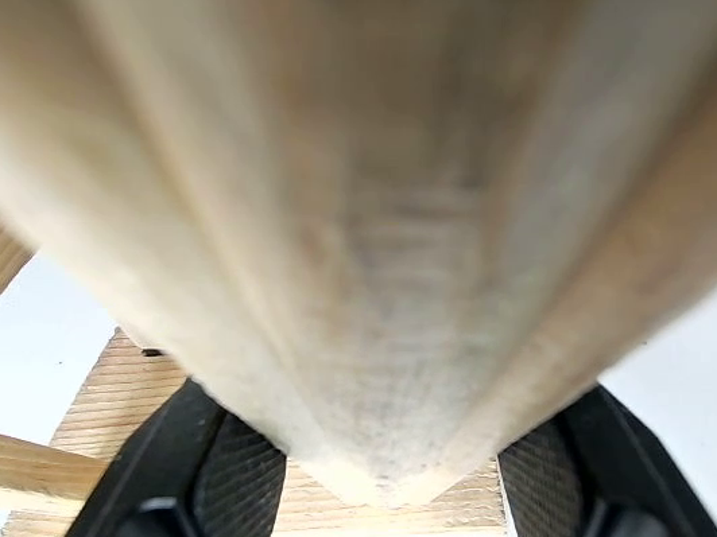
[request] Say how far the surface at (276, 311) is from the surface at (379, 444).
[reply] That's roughly 3.2 centimeters.
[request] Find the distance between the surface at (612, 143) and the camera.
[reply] Looks like 3.6 centimeters.
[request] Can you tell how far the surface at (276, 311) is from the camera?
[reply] Roughly 4.8 centimeters from the viewpoint.
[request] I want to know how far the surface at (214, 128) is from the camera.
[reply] I'd say 3.7 centimeters.
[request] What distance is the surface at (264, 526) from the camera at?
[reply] Approximately 7.2 centimeters.
